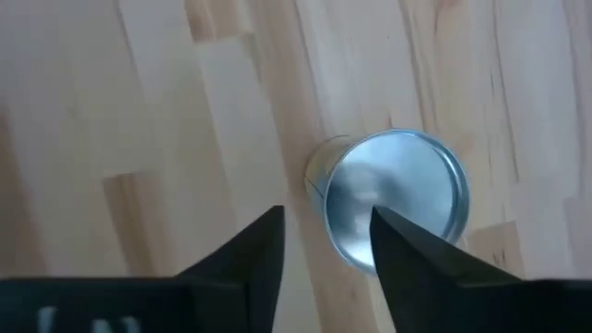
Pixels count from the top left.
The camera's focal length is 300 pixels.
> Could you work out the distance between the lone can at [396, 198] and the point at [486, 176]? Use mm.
149 mm.
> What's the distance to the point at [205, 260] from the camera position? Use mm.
64 mm.
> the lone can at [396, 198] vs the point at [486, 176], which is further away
The point at [486, 176].
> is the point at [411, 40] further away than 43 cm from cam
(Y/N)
N.
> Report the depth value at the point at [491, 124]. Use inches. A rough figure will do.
9 in.
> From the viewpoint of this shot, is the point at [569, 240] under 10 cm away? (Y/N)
N.
